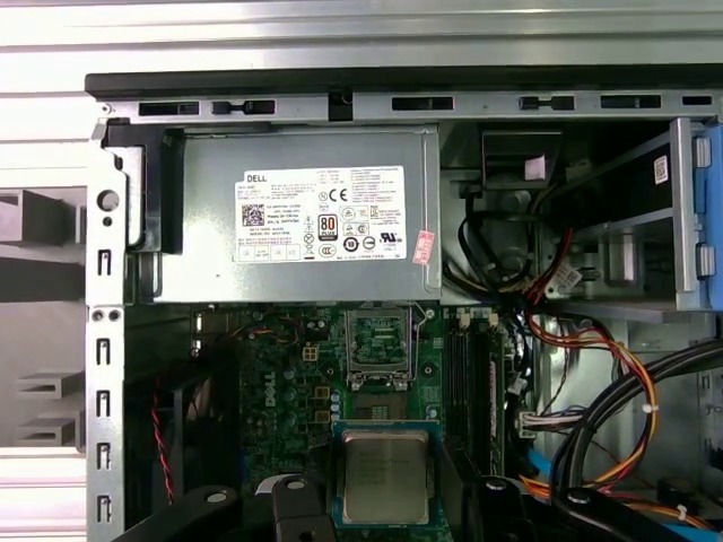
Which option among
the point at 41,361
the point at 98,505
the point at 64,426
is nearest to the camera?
the point at 98,505

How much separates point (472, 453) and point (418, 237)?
0.681 ft

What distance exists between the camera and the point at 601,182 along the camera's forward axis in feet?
0.900

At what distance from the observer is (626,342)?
327mm

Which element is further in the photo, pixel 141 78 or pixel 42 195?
pixel 42 195

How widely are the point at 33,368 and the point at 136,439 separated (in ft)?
0.760

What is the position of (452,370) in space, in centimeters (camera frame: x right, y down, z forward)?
(7.0, 6.9, 33.6)

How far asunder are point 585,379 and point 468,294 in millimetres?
113

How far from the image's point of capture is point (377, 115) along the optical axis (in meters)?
0.195

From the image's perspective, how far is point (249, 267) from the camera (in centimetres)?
20.4

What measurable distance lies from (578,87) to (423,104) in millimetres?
68

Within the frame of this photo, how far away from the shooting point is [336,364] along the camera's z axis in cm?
34.1

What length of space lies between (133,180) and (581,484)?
30.4 centimetres

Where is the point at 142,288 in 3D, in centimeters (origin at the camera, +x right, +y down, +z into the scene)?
(-9.7, 0.4, 20.0)

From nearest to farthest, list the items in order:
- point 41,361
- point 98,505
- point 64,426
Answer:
point 98,505
point 64,426
point 41,361

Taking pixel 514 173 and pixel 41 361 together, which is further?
pixel 41 361

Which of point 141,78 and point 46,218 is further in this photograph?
point 46,218

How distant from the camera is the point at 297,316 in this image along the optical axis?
0.344m

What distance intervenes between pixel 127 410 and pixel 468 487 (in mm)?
150

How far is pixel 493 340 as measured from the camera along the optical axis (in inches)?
12.67

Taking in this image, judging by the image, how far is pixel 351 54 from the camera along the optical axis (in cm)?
36.6

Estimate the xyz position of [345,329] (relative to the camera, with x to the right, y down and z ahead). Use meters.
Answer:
(-0.011, 0.038, 0.342)

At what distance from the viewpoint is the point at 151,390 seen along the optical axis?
0.684ft
